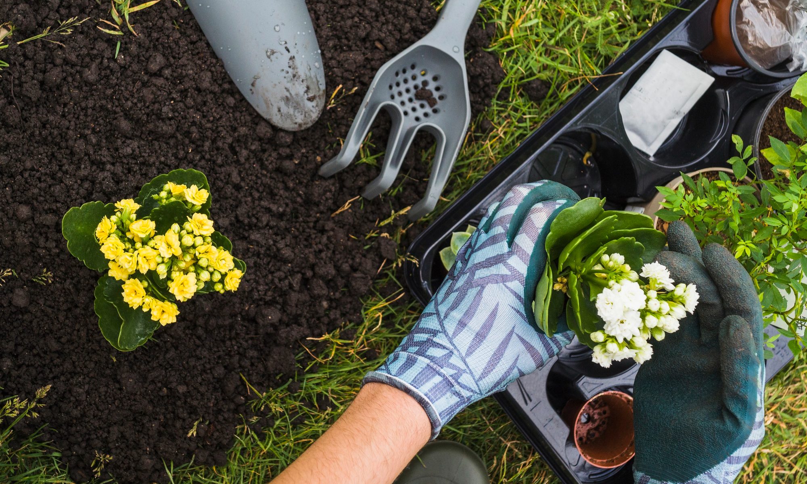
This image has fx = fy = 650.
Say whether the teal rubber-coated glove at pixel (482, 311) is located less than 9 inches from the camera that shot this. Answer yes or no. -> no
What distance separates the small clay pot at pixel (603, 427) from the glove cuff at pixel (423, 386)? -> The real-world distance between the small clay pot at pixel (603, 427) and the glove cuff at pixel (423, 386) is approximately 8.4 inches.
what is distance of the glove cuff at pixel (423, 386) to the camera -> The camera sees the glove cuff at pixel (423, 386) at a depth of 18.9 inches.
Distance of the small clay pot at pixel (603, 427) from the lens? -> The camera sees the small clay pot at pixel (603, 427) at a depth of 23.4 inches.
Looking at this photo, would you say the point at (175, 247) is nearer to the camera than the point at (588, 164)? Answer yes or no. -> yes
